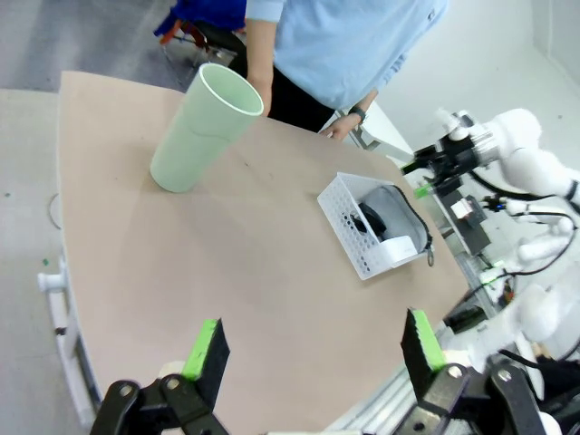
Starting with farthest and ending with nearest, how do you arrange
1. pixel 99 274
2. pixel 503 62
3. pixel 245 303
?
1. pixel 503 62
2. pixel 245 303
3. pixel 99 274

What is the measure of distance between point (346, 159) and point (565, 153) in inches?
126.74

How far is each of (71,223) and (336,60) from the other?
70.0 centimetres

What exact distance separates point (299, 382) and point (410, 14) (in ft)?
2.748

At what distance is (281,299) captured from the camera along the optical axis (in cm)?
44.6

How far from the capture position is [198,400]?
0.088 meters

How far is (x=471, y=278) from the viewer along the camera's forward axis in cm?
180.2

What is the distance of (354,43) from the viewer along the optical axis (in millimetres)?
714

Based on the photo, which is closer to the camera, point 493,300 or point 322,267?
point 322,267

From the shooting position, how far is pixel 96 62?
63.66 inches

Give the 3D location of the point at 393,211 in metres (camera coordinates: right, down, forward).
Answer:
(0.245, -0.026, 0.753)

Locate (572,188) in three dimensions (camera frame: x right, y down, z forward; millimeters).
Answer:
(591, -72, 503)

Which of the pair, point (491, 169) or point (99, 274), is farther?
point (491, 169)

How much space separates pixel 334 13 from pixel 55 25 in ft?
6.813

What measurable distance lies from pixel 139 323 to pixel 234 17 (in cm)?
238.7

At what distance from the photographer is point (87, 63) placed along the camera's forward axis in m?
1.562

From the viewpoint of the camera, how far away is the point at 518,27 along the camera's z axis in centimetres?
234.3

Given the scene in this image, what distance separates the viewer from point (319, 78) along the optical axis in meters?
0.789

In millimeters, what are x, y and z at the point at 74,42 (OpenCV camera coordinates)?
(-1401, -1171, 1568)

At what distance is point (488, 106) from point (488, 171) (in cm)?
77.2

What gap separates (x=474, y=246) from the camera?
199.4 cm

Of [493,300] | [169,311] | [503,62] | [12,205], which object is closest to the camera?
[169,311]
